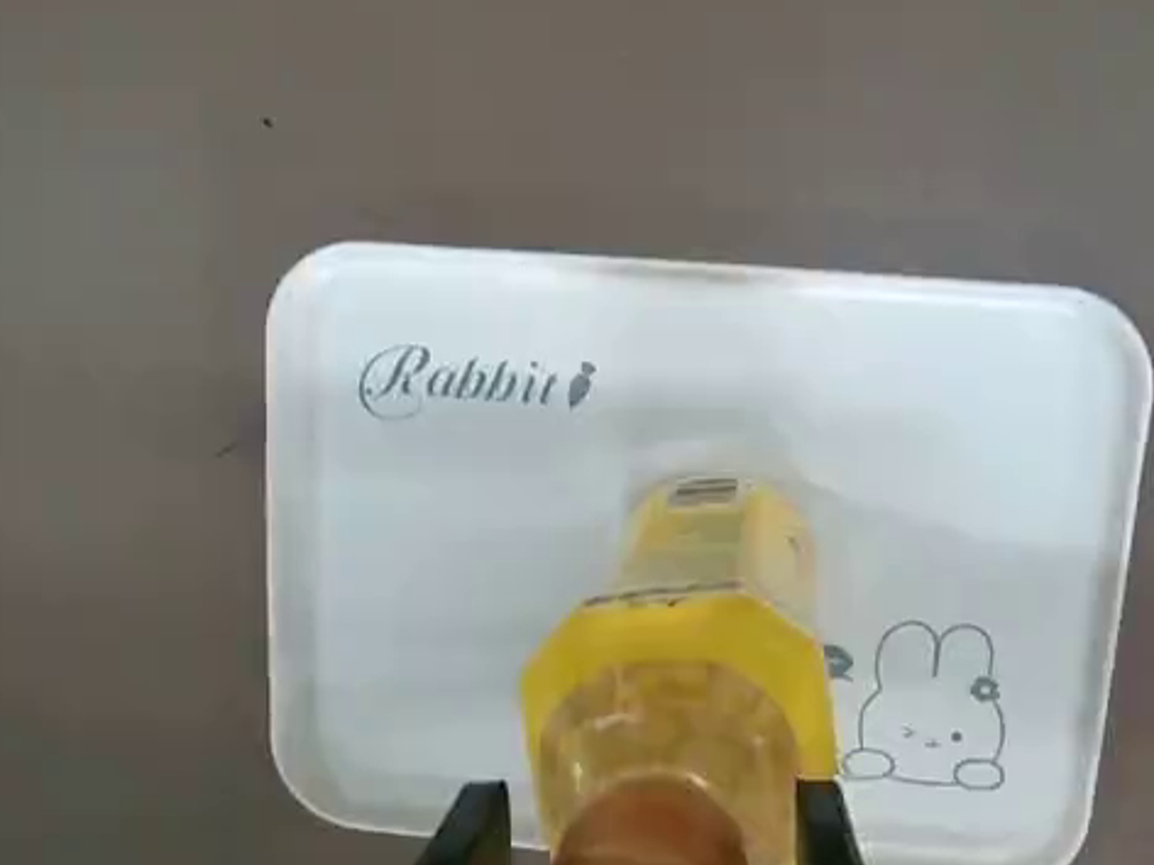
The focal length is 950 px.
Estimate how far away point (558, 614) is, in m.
0.350
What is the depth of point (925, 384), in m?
0.326
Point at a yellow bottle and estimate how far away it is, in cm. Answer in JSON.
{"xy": [676, 702], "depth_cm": 16.4}
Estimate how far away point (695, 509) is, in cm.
29.9
